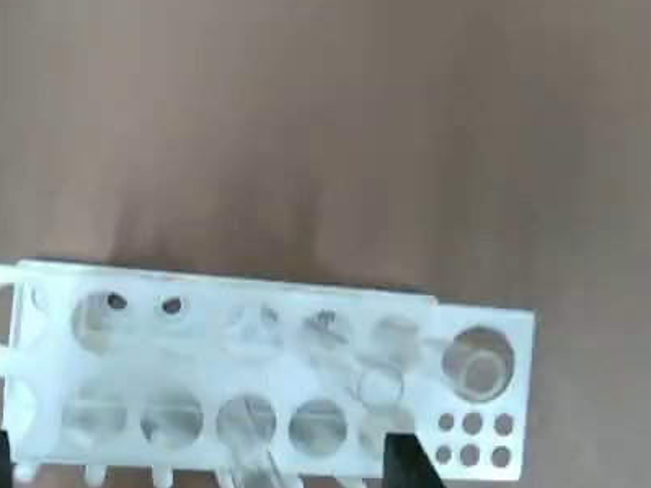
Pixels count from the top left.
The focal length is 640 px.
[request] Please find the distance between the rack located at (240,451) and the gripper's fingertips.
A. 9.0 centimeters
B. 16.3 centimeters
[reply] A
